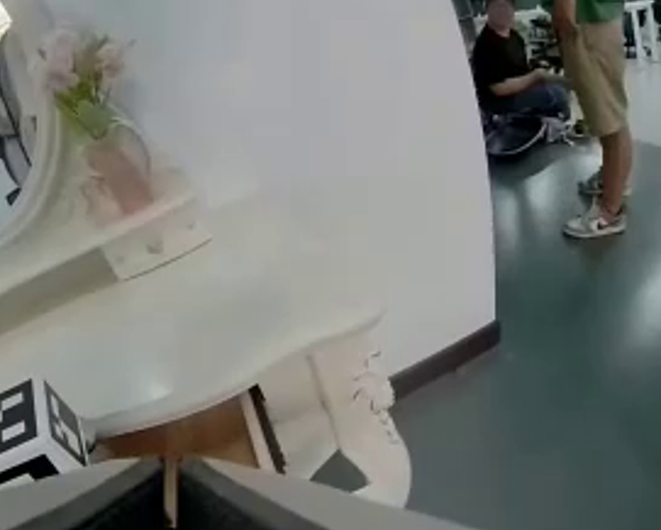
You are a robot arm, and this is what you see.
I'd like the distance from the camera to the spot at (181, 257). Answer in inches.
Somewhere near 21.0 in.
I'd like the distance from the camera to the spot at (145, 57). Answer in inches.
Somewhere near 19.9 in.
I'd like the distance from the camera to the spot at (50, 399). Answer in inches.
Somewhere near 7.3 in.
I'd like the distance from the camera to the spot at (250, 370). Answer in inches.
Somewhere near 12.4 in.
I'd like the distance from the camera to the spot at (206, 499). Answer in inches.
Somewhere near 3.2 in.
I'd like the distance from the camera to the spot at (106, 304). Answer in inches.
Somewhere near 18.7 in.
